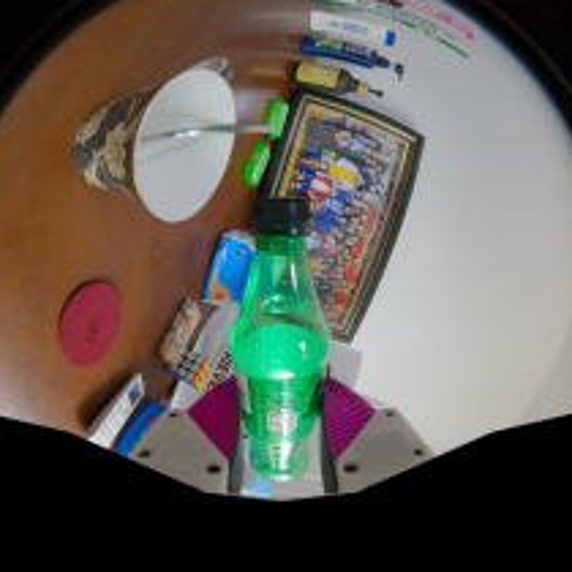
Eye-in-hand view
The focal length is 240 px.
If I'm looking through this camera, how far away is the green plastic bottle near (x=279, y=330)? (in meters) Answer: It's about 0.104 meters away.
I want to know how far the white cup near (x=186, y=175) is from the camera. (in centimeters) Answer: Estimated at 14.5 centimeters.
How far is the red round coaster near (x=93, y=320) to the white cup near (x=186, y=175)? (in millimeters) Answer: About 158 millimeters, straight-line.
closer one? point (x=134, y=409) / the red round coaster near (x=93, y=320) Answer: Looks like the red round coaster near (x=93, y=320).
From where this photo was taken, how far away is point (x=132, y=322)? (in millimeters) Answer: I'd estimate 241 millimeters.
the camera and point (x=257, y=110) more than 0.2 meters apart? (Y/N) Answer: Y
